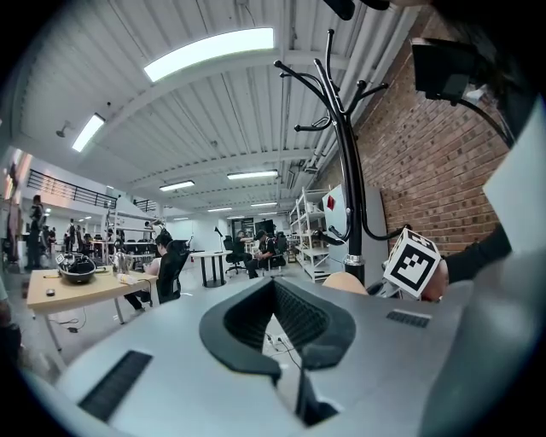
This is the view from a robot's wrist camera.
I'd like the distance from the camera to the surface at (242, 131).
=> 2039mm
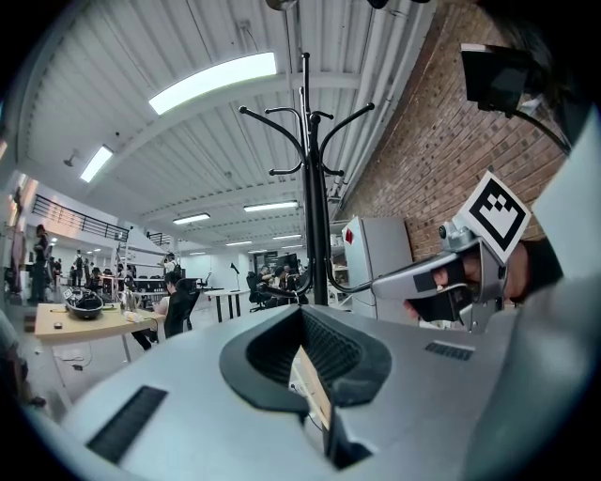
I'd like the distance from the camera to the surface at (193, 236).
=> 3818mm
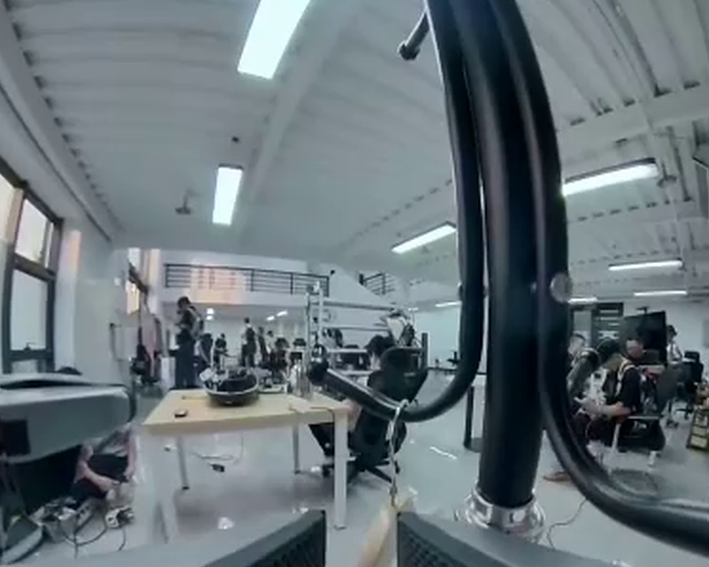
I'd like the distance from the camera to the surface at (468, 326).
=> 126mm
